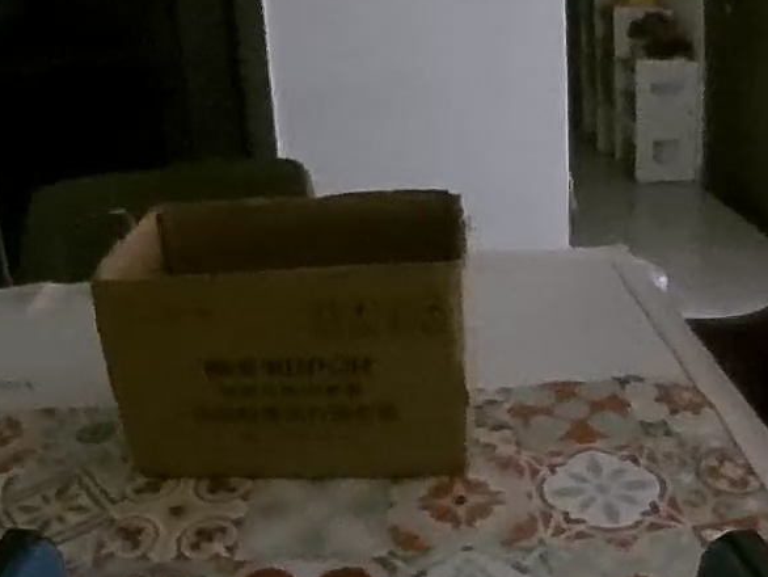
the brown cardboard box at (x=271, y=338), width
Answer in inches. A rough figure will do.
9 inches
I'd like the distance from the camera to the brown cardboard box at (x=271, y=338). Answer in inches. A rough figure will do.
19 inches
